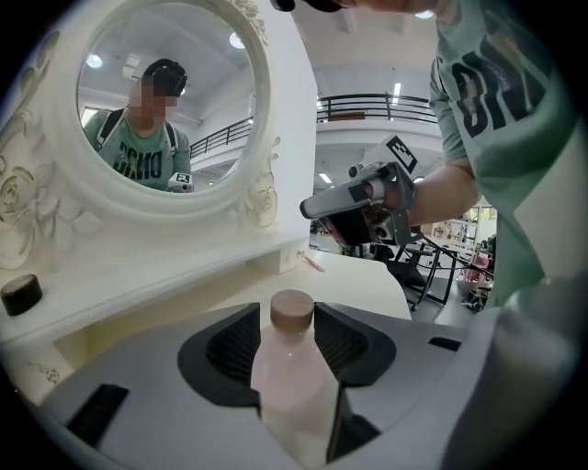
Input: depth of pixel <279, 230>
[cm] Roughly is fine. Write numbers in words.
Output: Fifty-four centimetres
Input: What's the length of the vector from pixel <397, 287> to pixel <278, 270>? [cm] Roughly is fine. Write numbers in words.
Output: Thirty-two centimetres
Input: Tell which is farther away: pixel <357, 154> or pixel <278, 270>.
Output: Pixel <357, 154>
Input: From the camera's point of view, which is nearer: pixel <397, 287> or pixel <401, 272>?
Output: Pixel <397, 287>
